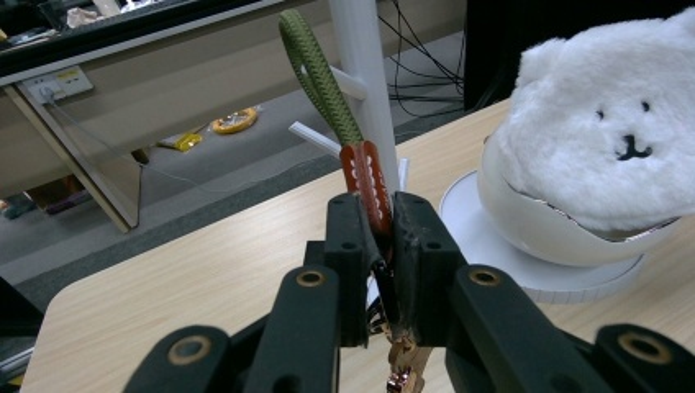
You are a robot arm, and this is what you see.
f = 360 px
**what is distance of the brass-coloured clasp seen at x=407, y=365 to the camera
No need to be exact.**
Approximately 10 cm

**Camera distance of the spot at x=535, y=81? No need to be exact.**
Approximately 22 cm

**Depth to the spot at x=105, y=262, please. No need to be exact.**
Approximately 142 cm

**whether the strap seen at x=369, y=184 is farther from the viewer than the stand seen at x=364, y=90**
Nope

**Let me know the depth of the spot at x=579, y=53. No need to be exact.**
Approximately 22 cm

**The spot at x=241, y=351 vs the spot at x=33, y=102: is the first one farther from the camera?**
Nope

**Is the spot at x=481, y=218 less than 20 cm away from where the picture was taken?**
Nope

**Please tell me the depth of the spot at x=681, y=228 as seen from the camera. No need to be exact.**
Approximately 30 cm

